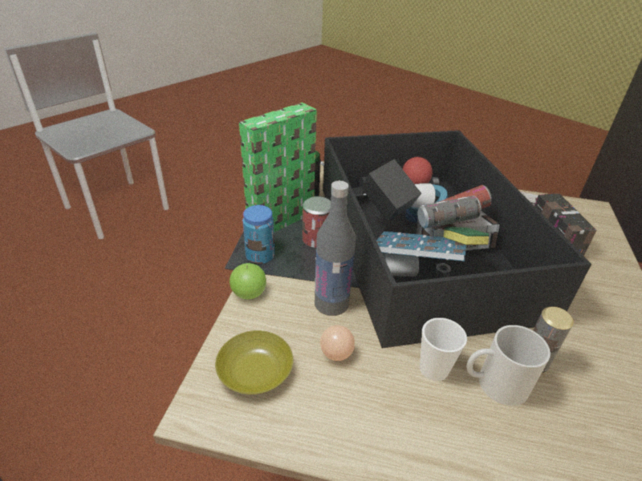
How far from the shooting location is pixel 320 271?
3.028ft

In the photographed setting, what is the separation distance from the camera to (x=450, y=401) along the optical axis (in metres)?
0.83

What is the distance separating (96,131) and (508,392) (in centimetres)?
222.8

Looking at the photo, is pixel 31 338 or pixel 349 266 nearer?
pixel 349 266

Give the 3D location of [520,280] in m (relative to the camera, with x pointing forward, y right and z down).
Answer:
(0.875, 0.377, 0.077)

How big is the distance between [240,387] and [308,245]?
430mm

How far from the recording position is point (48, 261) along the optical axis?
87.08 inches

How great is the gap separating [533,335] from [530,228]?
0.31 m

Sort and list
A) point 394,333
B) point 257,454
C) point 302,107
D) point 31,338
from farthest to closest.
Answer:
point 31,338, point 302,107, point 394,333, point 257,454

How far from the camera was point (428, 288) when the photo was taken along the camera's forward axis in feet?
2.75

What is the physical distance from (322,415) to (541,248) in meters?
0.60

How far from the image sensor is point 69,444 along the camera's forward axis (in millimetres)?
1516

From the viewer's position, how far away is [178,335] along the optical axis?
1889 millimetres

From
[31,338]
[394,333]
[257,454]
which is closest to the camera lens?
[257,454]

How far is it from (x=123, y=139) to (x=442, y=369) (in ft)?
6.47

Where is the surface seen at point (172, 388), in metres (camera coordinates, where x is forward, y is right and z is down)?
(1.695, -0.542, 0.542)

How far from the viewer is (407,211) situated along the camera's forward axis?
126.8 cm

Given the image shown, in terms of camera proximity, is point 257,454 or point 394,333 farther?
point 394,333

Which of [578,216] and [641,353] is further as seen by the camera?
[578,216]

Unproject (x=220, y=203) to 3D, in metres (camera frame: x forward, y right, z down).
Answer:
(2.658, -0.578, -0.214)

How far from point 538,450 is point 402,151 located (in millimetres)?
846

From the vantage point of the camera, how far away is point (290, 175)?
1.14 meters

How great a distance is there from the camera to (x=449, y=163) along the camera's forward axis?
4.597 ft
